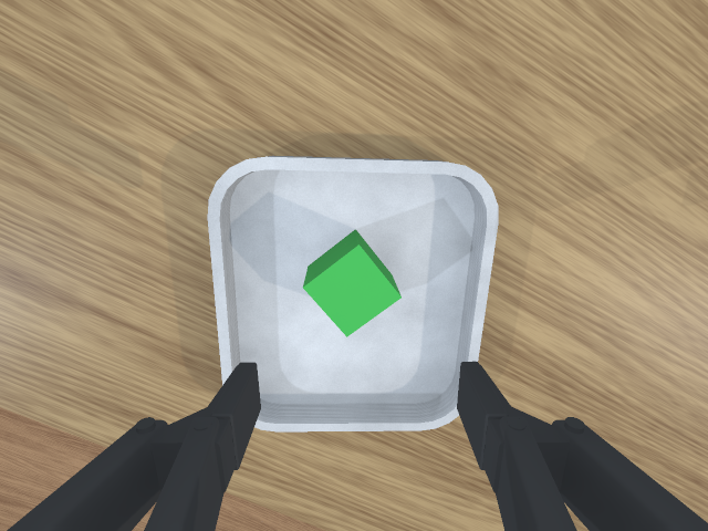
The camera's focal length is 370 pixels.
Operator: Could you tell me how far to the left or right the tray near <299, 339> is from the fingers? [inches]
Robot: Left by 1.5 in.
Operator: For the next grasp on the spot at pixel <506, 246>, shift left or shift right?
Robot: Right.
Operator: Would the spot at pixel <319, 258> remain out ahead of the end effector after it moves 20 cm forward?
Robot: No.
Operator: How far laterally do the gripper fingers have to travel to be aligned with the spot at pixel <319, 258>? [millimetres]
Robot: Left by 23 mm.
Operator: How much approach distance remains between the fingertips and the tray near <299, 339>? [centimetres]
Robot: 10.5 cm.
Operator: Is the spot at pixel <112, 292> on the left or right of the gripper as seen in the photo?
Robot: Left.
